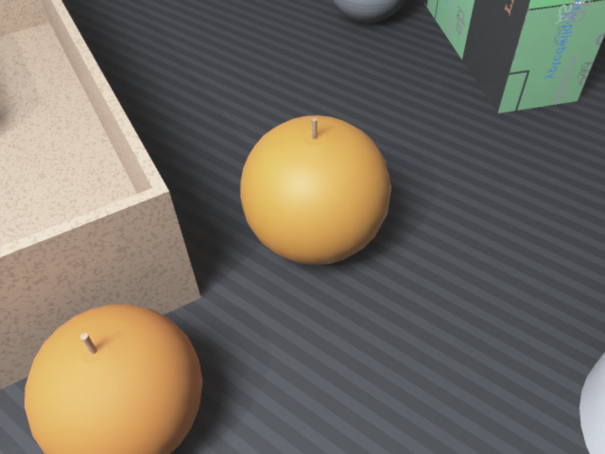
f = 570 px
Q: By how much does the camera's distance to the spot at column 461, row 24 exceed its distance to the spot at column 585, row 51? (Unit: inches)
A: 2.1
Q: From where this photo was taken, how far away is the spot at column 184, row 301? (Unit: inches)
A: 10.8
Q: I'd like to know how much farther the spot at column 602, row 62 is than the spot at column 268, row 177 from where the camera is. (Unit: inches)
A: 5.7
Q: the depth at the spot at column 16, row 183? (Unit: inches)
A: 13.0
